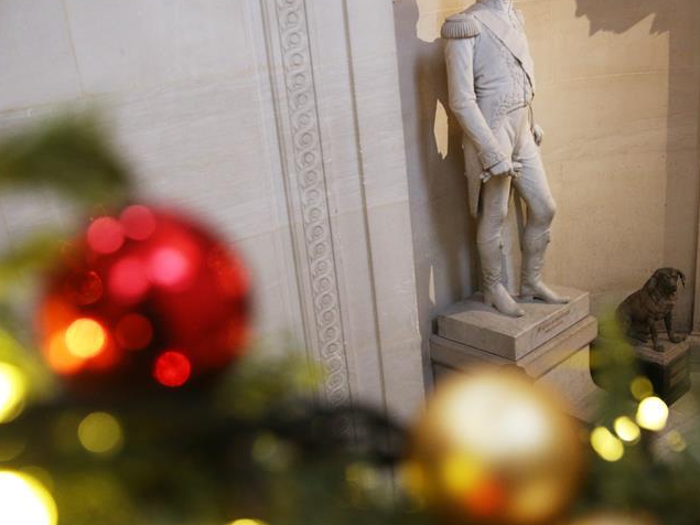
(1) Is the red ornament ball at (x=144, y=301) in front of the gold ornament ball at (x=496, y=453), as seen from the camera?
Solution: Nope.
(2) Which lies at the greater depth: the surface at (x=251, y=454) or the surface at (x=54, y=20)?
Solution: surface at (x=54, y=20)
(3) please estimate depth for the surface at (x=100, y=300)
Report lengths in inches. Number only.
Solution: 16.0
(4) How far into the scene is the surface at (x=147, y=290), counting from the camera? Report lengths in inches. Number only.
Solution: 16.2
